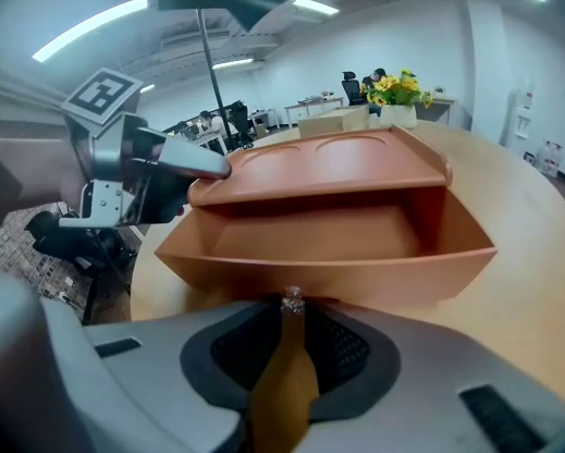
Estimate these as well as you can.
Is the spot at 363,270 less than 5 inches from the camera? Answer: Yes
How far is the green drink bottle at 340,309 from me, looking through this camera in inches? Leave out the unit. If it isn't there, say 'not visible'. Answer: not visible
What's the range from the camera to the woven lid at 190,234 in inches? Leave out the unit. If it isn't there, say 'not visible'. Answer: not visible
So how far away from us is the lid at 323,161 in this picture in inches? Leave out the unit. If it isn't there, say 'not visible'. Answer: 5.3
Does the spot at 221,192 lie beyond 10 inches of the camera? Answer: No
